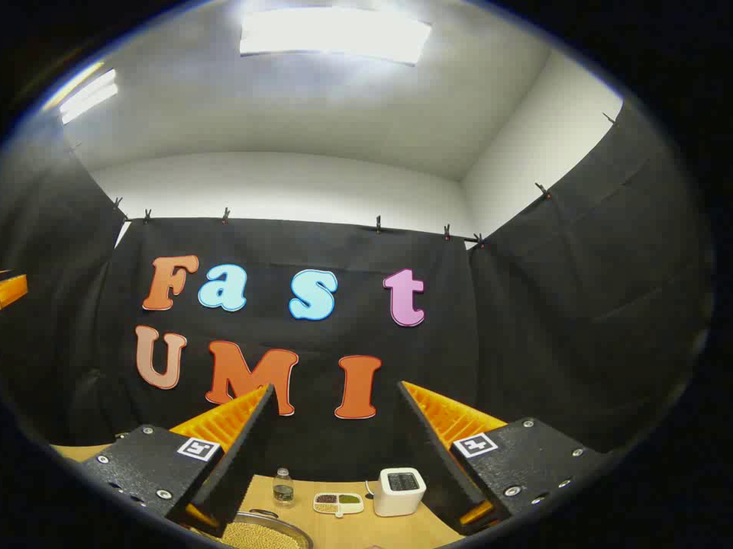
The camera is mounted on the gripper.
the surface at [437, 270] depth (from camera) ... 121.0 cm
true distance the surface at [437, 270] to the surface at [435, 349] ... 43.6 cm
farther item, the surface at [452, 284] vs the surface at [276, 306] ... The surface at [452, 284]
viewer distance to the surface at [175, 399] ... 61.4 cm
